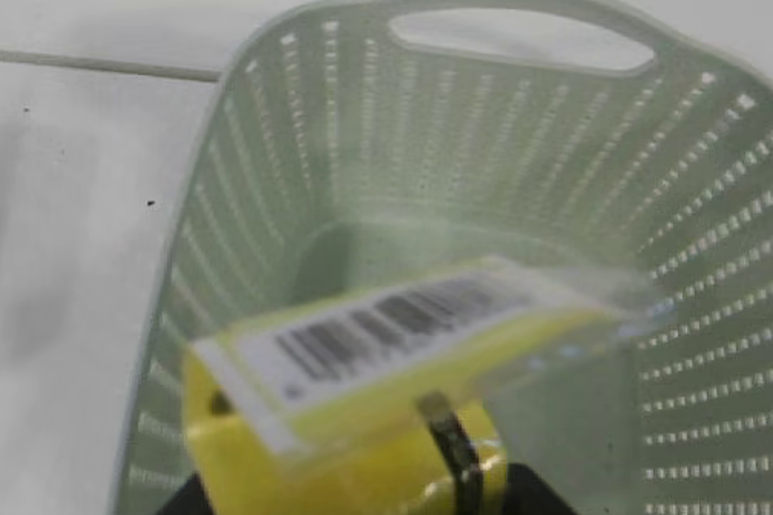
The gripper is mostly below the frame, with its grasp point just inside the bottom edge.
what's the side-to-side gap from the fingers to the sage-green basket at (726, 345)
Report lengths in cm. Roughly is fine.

right by 10 centimeters

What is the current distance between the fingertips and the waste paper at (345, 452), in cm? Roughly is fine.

~3 centimeters

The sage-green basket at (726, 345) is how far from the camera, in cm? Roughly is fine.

~21 centimeters

